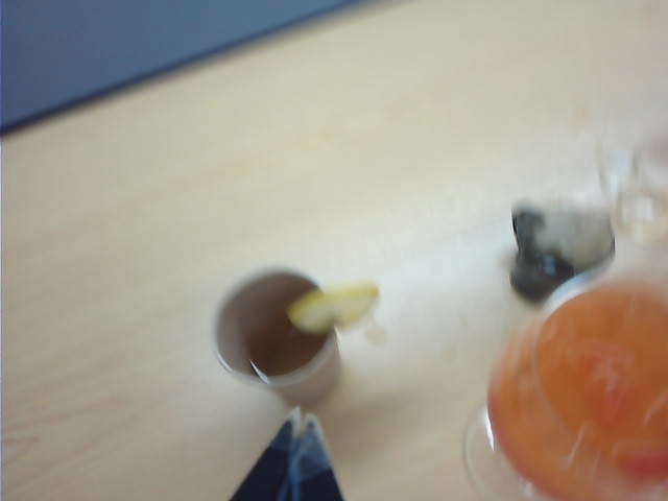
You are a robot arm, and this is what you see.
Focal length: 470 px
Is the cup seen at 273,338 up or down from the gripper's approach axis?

down

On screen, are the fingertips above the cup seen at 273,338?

no

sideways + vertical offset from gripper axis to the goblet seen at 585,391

8.3 cm to the right / 2.9 cm down

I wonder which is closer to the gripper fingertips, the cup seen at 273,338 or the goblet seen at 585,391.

the goblet

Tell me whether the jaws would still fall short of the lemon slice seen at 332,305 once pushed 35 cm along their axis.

no

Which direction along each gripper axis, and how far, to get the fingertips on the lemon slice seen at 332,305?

0.2 cm to the right / 7.4 cm down / 15.0 cm forward

